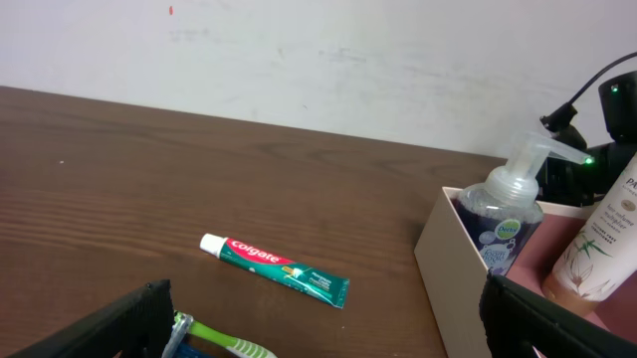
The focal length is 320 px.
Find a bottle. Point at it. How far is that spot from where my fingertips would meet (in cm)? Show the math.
Where the fingertips would meet: at (317, 294), depth ≈ 9.5 cm
Bottle: at (499, 210), depth ≈ 28.4 cm
Ahead = object depth - fingertip depth = 28.4 - 9.5 = 18.9 cm
Right of the fingertips ≈ 15.8 cm
Down from the fingertips ≈ -0.7 cm
Straight-line distance = √(ahead² + right² + down²) = √(18.9² + 15.8² + (-0.7)²) = 24.6 cm
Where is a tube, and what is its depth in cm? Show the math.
Position in the image: (289, 272)
Edges: (200, 243), (345, 294)
Apparent span = √((345 - 200)² + (294 - 243)²) = 154 px
Actual span ≈ 14.6 cm
Depth = focal length × actual span / apparent span = 320 × 14.6 / 154 = 30.3 cm
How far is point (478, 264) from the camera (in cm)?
24.9
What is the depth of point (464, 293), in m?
0.26
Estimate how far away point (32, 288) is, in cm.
25.6
